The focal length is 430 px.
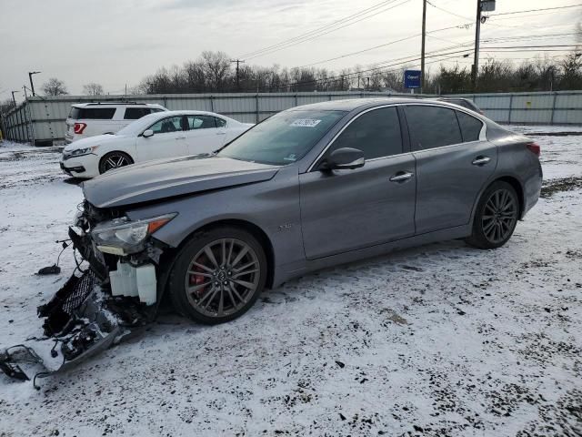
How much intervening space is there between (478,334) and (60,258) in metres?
4.24

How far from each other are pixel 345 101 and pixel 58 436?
364cm

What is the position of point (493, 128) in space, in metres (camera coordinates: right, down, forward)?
(2.24, -0.99, 4.82)

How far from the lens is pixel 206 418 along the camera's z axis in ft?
7.77

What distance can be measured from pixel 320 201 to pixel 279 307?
0.94 metres

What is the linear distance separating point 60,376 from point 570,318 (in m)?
3.67

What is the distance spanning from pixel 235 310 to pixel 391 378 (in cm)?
128

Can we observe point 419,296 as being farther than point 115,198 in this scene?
Yes

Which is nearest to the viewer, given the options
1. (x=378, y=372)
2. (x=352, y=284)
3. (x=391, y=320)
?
(x=378, y=372)

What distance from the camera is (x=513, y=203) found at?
482 cm

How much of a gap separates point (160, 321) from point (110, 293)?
0.45 metres

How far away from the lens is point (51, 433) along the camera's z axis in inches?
89.7

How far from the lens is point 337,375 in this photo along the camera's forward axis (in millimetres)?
2697

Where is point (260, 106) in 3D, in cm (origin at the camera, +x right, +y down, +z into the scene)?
(-197, -721, 2812)

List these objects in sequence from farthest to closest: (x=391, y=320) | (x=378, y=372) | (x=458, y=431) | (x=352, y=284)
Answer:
(x=352, y=284) > (x=391, y=320) > (x=378, y=372) > (x=458, y=431)

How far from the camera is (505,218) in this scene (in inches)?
190

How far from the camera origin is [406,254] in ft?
15.7

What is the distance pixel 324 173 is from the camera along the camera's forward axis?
3607mm

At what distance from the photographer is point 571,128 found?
26.4m

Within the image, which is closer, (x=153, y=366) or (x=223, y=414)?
(x=223, y=414)

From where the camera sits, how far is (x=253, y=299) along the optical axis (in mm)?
3443

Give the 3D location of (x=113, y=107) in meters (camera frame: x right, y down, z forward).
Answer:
(-6.69, -4.16, 16.34)

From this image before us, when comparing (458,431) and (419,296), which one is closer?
(458,431)
